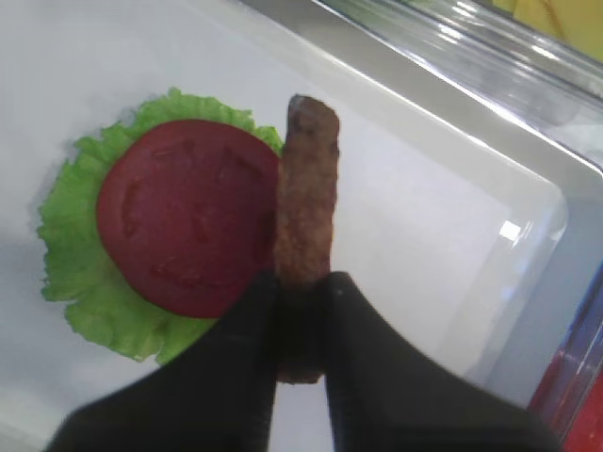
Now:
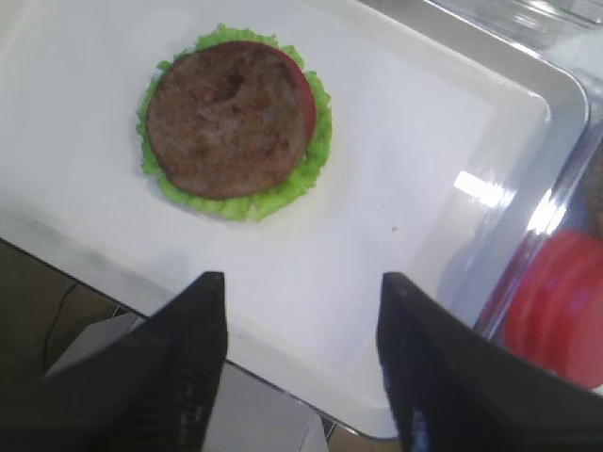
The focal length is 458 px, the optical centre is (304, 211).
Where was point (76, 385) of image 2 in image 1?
on the gripper
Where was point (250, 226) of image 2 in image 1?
hidden
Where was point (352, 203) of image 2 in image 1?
hidden
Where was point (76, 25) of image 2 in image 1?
out of view
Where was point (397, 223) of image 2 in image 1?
hidden
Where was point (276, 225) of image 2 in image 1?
hidden
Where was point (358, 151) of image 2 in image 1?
[350, 253]
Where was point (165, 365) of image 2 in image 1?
on the gripper
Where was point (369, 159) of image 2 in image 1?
[364, 263]
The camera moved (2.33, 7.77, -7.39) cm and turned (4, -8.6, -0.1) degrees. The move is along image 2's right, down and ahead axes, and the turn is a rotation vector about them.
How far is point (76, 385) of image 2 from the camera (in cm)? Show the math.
In image 1: it moves with the camera, so can't triangulate
Estimated depth ≈ 6.5 cm
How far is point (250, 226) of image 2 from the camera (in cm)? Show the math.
In image 1: hidden, so can't triangulate
Estimated depth ≈ 30.1 cm
